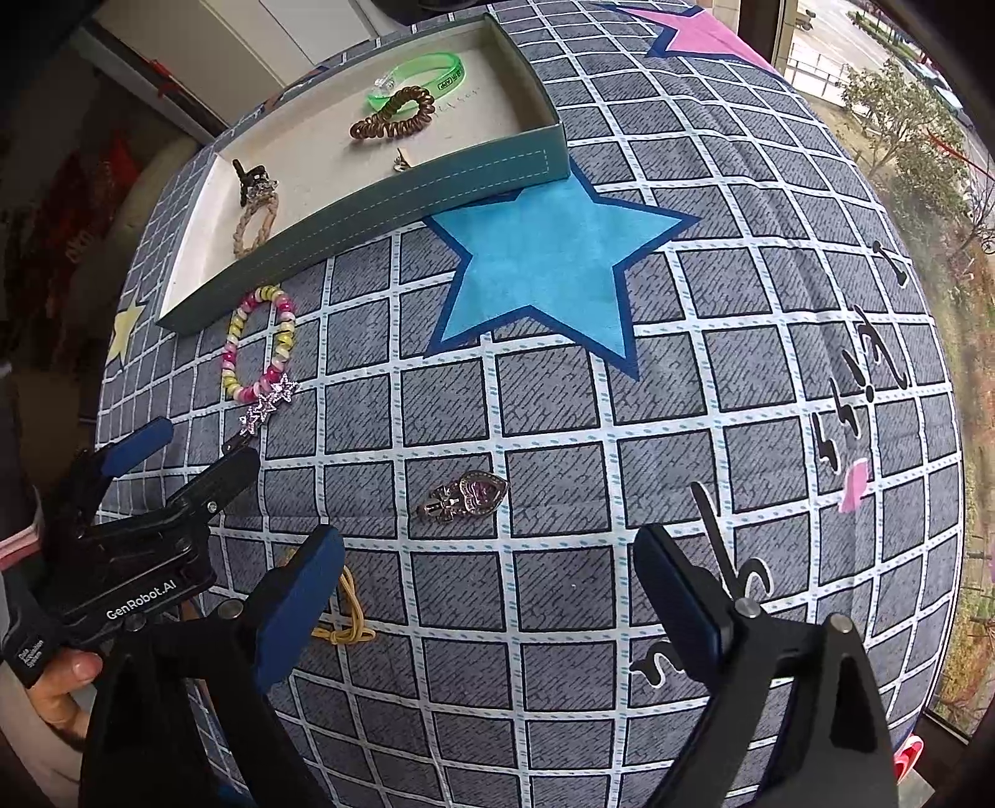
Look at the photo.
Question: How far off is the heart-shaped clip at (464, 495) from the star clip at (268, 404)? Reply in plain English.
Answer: The estimated distance from the heart-shaped clip at (464, 495) to the star clip at (268, 404) is 0.118 m.

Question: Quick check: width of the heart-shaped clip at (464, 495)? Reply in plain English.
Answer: Width-wise, the heart-shaped clip at (464, 495) comes in at 0.016 m.

